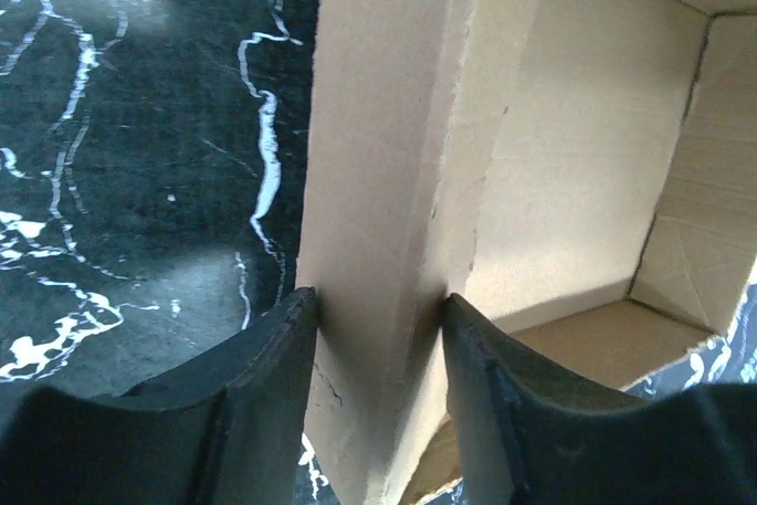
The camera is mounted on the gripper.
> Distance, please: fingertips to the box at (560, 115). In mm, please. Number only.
139
